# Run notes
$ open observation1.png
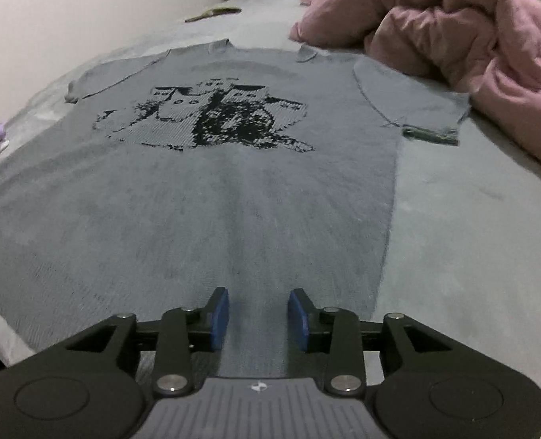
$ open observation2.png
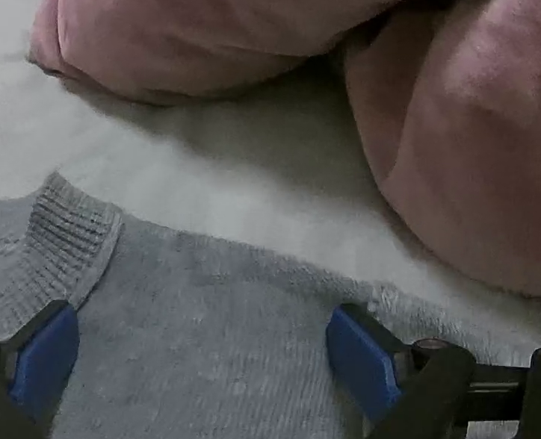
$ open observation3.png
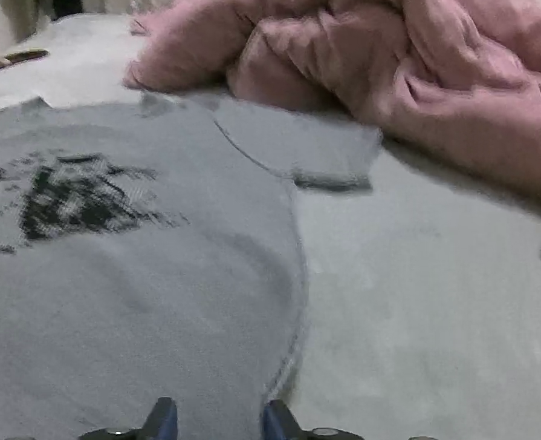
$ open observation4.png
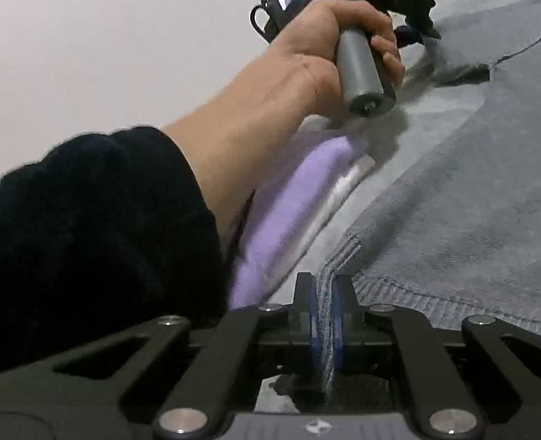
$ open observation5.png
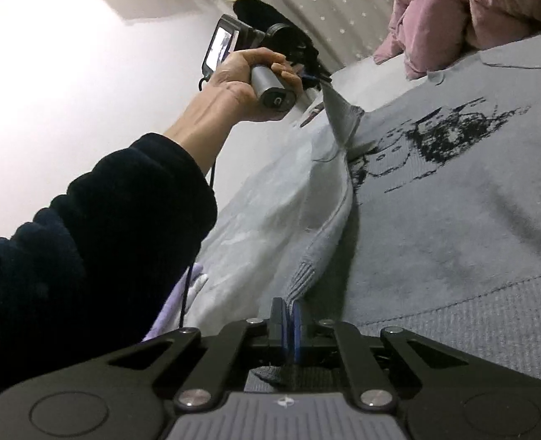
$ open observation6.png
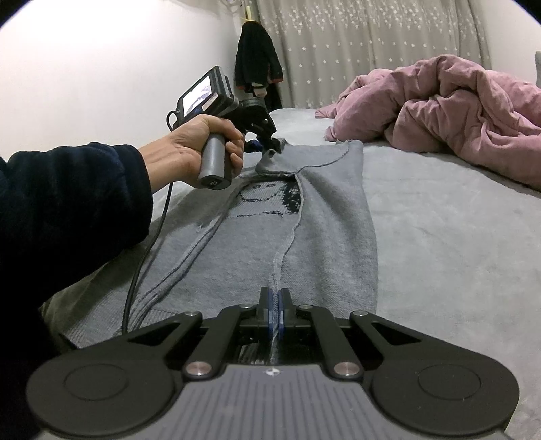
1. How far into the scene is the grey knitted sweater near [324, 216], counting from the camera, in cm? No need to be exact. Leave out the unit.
25
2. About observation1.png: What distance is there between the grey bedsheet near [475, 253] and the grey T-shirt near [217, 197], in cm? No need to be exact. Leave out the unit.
21
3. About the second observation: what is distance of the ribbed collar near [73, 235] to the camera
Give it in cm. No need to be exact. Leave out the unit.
17
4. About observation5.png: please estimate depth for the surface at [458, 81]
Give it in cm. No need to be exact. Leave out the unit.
35
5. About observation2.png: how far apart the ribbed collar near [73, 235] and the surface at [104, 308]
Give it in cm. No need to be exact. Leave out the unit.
3
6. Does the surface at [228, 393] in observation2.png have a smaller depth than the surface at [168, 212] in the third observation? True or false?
True
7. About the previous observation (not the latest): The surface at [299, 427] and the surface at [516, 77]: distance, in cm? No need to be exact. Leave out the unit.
40
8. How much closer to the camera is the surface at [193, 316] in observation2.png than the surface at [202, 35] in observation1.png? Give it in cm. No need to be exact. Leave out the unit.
48
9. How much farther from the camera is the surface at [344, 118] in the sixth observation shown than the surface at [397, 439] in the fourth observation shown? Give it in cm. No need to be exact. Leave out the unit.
52
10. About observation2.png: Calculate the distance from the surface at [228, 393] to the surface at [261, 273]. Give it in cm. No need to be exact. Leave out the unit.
4
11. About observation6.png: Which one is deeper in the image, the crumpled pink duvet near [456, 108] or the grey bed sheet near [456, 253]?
crumpled pink duvet
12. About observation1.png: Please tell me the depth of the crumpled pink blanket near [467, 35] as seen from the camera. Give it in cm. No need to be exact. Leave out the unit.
28
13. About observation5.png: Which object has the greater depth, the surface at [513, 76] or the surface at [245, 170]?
surface at [245, 170]
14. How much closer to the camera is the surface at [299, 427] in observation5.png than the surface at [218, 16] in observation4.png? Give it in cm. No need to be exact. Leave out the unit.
112
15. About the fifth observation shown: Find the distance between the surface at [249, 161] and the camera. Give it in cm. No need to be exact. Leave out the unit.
194
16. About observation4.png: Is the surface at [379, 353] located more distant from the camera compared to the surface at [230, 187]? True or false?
False
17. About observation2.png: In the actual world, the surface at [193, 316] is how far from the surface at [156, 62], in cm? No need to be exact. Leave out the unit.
12
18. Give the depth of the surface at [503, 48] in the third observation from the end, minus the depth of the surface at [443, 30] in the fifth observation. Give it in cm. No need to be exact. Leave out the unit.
-6
